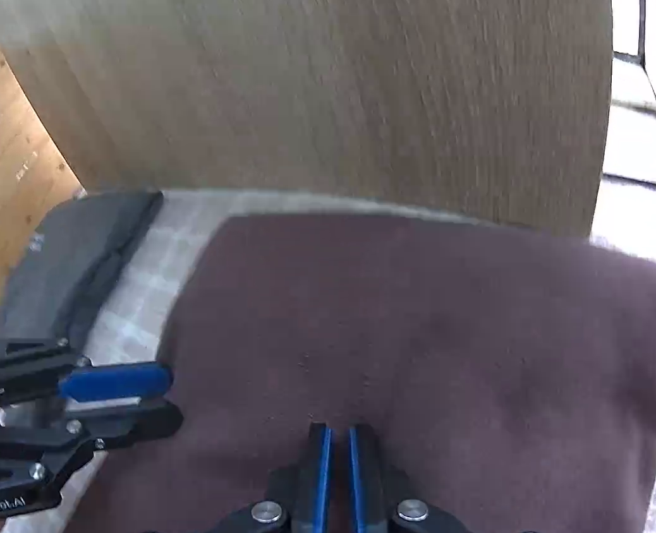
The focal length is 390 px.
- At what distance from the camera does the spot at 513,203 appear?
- 15.7 centimeters
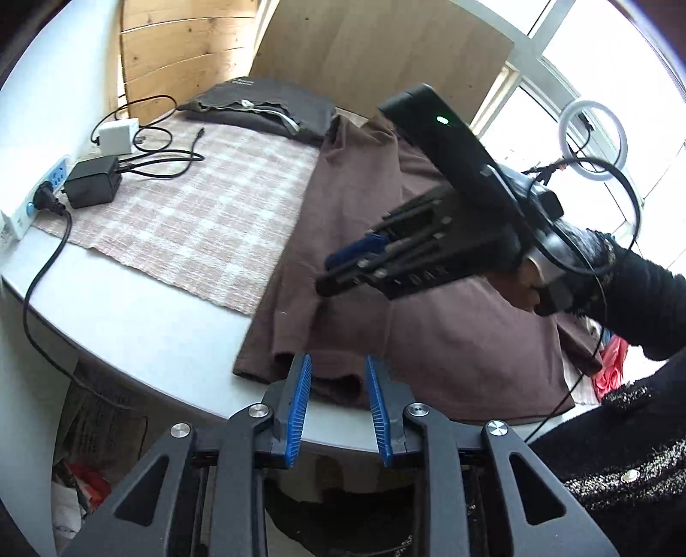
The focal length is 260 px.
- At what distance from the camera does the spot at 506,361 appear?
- 26.8 centimeters
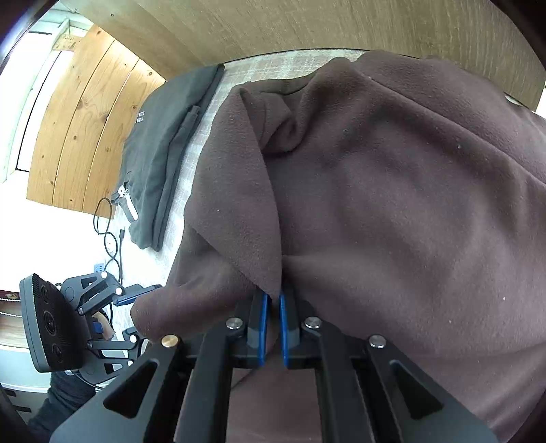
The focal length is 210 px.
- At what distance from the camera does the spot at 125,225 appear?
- 33.0 centimeters
